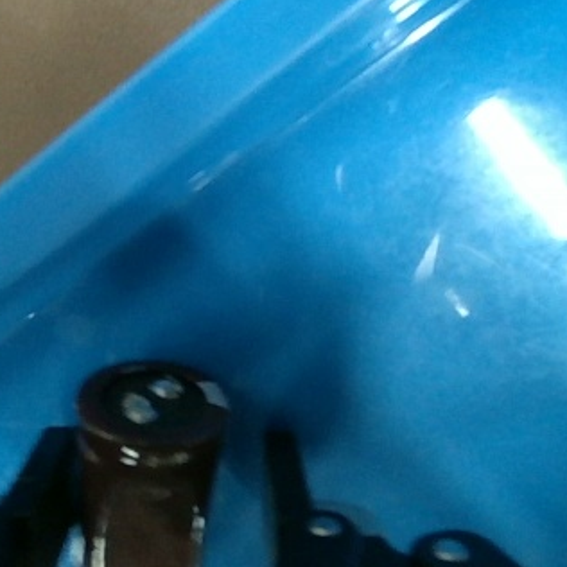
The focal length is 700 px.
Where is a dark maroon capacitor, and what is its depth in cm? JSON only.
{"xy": [153, 418], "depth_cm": 12.8}
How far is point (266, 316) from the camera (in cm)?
14.4
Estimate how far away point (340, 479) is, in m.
0.155
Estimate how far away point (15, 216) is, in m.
0.110
